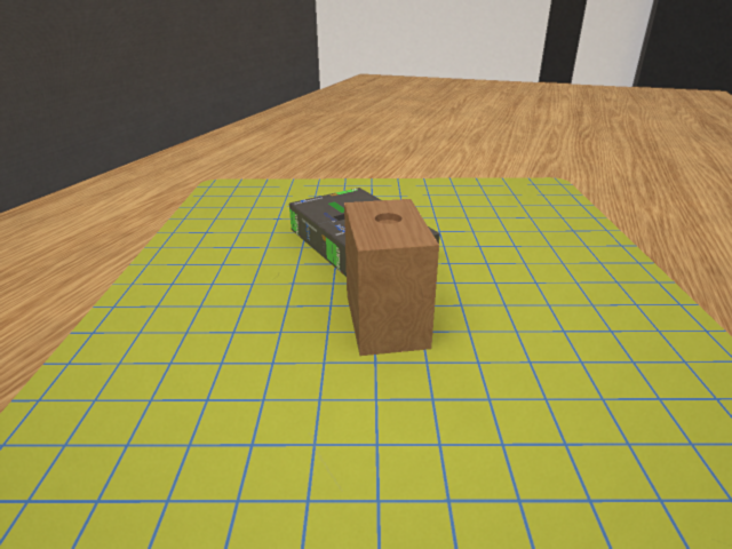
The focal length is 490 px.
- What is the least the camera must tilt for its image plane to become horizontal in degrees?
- 60°
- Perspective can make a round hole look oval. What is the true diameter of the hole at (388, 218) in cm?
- 1.5 centimetres
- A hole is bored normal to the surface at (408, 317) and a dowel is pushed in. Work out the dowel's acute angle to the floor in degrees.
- 0°
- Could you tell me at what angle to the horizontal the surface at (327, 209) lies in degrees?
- 0°
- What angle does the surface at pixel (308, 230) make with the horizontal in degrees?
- 90°
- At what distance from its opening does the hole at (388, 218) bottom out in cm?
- 0.4 centimetres
